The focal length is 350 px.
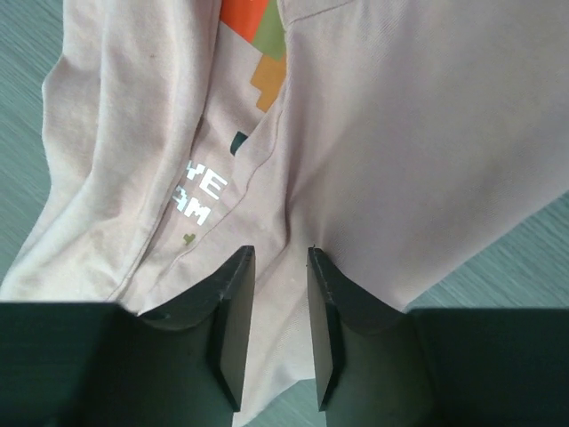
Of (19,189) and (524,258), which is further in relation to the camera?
(19,189)

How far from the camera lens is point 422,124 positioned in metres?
0.123

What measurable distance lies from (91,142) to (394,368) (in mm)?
193

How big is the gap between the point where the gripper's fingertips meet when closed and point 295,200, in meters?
0.027

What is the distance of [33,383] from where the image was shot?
30 millimetres

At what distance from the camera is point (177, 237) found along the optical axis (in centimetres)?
19.5

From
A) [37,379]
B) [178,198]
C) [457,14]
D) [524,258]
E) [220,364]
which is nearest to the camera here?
[37,379]

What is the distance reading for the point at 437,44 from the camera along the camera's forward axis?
4.50 inches

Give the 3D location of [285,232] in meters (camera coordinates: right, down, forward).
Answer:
(0.000, 0.009, 0.168)

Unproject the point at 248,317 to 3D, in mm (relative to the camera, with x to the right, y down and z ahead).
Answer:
(-14, 39, 131)

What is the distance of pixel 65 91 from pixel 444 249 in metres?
0.201

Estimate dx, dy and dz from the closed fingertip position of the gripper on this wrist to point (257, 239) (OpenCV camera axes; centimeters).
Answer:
(-1.1, -0.5, 2.5)

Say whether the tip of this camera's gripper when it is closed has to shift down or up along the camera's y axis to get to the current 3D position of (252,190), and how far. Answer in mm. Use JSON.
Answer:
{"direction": "up", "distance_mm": 29}

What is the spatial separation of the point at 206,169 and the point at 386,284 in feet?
0.335

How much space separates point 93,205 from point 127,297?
68 mm

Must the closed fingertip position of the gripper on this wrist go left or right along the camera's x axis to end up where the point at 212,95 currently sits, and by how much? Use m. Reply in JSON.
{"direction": "left", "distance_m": 0.029}

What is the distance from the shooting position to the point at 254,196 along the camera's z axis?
166 millimetres

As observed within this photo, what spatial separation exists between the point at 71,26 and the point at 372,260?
0.590ft

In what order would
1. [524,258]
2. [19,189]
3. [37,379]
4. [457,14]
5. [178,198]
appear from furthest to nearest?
1. [19,189]
2. [178,198]
3. [524,258]
4. [457,14]
5. [37,379]

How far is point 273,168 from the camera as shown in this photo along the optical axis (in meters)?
0.155

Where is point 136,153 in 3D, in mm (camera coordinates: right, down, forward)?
(-77, -31, 180)

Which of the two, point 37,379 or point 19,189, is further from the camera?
point 19,189

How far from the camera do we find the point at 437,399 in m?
0.033

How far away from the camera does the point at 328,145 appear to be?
0.140m

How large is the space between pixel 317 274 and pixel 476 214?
0.072m

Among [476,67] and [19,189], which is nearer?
[476,67]

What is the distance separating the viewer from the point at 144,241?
8.03 inches
